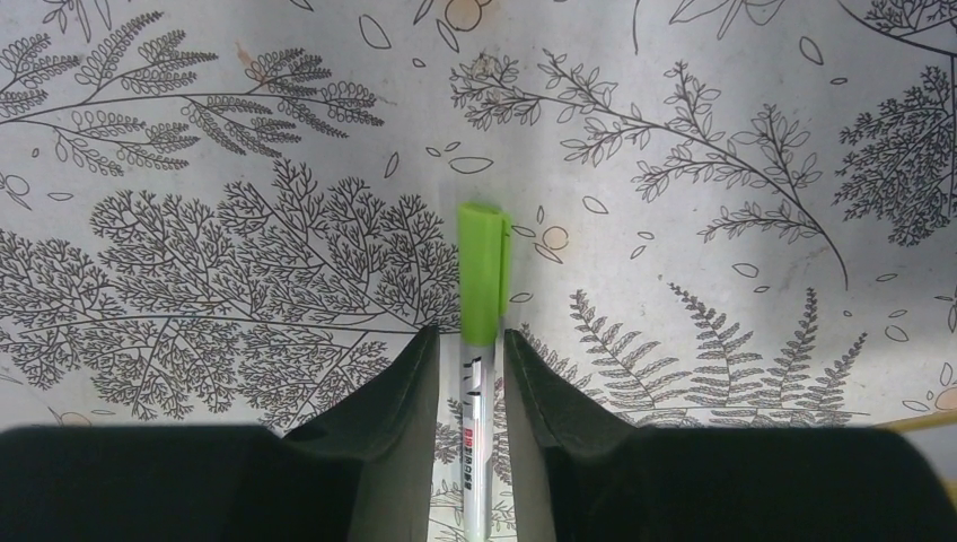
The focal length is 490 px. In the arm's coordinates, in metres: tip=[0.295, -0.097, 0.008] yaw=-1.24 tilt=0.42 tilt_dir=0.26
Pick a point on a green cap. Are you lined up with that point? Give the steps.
Green cap: at (483, 220)
Where the gripper would land: (473, 337)
Gap right in the picture ≈ 0.003 m
Gap up in the picture ≈ 0.038 m
Picture right, in the arm's axes = (cos(yaw), sin(yaw)) = (cos(-1.24), sin(-1.24)) = (0.325, -0.946)
Picture up, in the arm's axes = (-sin(yaw), cos(yaw)) = (0.946, 0.325)
Move = gap right * picture right + gap up * picture up = 0.003 * (0.325, -0.946) + 0.038 * (0.946, 0.325) = (0.037, 0.010) m
Target = tip + move = (0.295, -0.097) + (0.037, 0.010) = (0.332, -0.087) m
Distance to move = sqrt(0.037^2 + 0.010^2) = 0.038 m
Lined up (within 0.02 m)? 0.038 >= 0.02, so no
